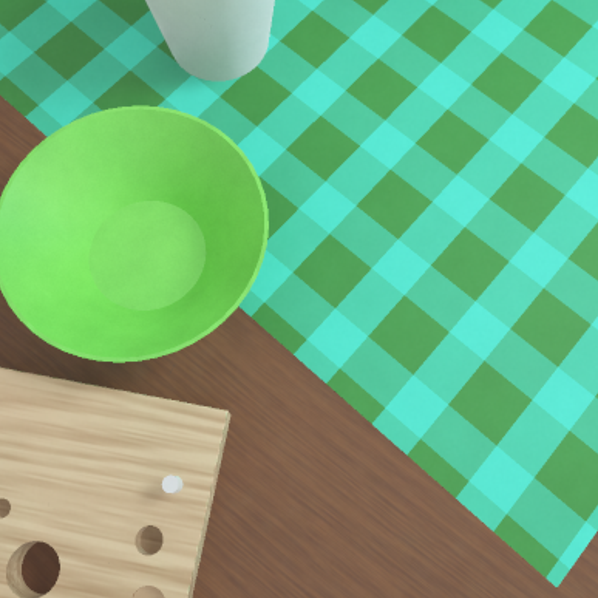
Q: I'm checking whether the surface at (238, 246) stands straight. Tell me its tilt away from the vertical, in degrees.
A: ~40 deg.
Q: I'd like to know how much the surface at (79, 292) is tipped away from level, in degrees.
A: ~50 deg.
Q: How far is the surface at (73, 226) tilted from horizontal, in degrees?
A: ~50 deg.
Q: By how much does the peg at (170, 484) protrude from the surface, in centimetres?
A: ~1cm.
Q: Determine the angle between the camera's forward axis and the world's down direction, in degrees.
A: ~17 deg.
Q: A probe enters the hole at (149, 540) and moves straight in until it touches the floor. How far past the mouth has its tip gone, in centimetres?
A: ~1cm.
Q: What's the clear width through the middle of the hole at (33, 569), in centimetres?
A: ~2cm.
